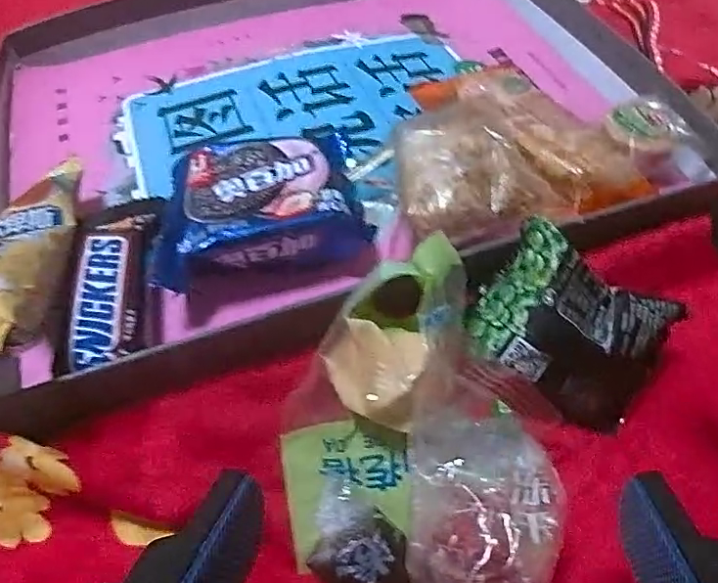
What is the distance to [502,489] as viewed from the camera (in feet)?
0.435

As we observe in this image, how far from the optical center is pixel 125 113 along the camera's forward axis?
10.20 inches

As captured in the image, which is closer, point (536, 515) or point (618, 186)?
point (536, 515)

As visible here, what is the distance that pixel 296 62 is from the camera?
11.18 inches

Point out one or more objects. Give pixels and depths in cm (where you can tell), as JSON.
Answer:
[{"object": "green-labelled clear packet", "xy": [343, 469]}, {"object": "black-and-green packet", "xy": [563, 327], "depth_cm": 16.4}]

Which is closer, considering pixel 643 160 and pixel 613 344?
pixel 613 344

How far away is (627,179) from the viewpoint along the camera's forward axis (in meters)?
0.211

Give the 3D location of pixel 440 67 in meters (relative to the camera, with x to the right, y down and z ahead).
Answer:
(0.038, -0.113, 0.288)

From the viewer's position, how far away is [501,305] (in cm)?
17.4

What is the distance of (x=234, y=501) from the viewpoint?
10.4cm

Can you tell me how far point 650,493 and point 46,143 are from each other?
0.267 m

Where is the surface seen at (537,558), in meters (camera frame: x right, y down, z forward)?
(0.039, 0.061, 0.124)

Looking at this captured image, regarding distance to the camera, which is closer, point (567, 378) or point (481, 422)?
point (481, 422)

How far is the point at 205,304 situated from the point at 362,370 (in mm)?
68

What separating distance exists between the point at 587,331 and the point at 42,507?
16.7 cm

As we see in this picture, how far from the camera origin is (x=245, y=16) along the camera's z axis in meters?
0.308

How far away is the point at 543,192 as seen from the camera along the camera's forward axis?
190 mm

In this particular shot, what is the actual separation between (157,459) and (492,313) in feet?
0.344
